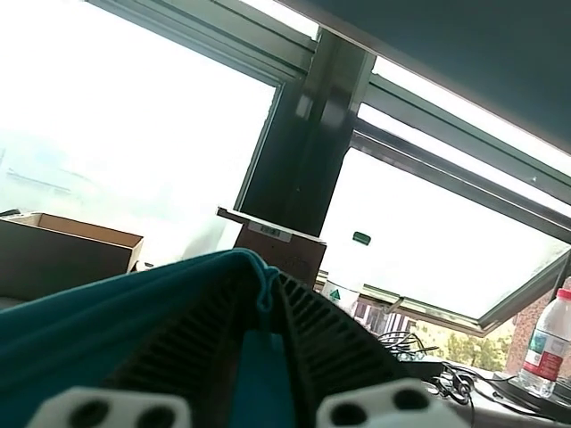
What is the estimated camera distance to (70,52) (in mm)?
777

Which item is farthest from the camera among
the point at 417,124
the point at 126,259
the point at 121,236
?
the point at 417,124

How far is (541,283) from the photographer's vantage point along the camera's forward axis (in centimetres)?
117.3

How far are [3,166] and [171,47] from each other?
0.394 meters

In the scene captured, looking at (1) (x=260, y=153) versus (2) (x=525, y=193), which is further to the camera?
(2) (x=525, y=193)

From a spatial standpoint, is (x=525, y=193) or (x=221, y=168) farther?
(x=525, y=193)

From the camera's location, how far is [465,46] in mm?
579

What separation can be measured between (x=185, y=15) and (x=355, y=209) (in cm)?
58.2

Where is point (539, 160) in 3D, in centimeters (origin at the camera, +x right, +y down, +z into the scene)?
(64.6, -14.5, 107.4)

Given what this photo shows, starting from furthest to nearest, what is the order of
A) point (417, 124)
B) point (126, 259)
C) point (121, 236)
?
point (417, 124), point (121, 236), point (126, 259)

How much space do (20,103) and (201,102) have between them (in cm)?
33.5

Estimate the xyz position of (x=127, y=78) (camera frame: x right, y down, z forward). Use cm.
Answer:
(-33.9, -27.4, 81.1)

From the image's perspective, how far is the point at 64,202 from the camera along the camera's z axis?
793 millimetres

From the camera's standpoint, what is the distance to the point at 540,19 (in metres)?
0.557

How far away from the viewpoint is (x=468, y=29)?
56.7 cm

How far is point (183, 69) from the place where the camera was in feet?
2.747

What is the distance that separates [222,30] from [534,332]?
0.922 metres

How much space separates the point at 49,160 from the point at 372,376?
0.866 m

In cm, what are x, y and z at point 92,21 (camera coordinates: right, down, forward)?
(-39.4, -37.2, 77.9)

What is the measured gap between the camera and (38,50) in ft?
2.499

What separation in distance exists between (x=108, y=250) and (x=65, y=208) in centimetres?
32.1

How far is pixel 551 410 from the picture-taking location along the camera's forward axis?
0.805 meters

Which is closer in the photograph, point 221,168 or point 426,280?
point 221,168
